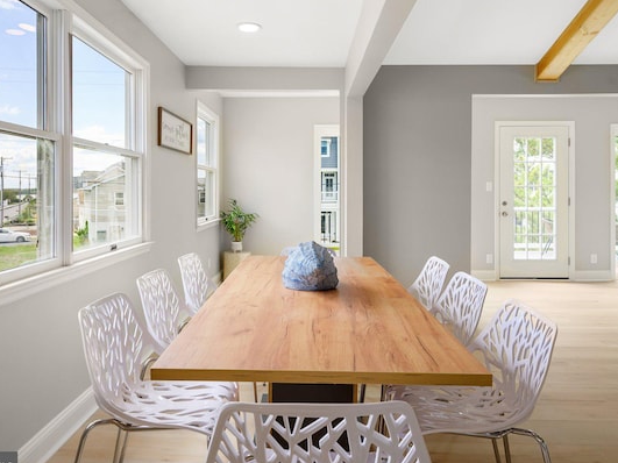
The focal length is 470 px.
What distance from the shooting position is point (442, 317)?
2298 mm

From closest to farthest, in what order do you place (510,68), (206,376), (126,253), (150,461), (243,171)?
(206,376) < (150,461) < (126,253) < (510,68) < (243,171)

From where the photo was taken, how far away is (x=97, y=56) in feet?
9.04

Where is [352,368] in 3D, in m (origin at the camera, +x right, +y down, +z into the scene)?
(0.11, 0.34, 1.17)

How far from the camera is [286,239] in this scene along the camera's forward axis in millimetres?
6270

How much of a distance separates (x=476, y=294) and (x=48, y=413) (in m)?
2.02

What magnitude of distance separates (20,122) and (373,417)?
1.93m

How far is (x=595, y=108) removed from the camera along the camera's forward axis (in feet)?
20.1

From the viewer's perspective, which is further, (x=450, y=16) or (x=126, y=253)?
(x=450, y=16)

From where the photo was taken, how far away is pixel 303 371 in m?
1.16

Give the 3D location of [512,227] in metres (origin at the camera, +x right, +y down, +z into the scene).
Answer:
(2.75, -0.05, 6.29)

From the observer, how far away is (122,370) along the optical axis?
1668mm

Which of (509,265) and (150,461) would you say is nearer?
(150,461)

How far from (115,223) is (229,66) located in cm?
205

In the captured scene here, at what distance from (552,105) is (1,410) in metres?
6.63

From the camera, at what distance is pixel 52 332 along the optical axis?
2.18 metres

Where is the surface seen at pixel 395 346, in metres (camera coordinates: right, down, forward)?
(0.25, 0.33, 1.34)

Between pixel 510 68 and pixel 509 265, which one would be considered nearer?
pixel 510 68

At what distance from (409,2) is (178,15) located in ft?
5.69

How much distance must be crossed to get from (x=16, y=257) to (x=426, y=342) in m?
1.73

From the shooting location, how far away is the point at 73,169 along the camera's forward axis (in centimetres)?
246

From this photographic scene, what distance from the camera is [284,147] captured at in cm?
618

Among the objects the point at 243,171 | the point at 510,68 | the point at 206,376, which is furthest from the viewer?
the point at 243,171
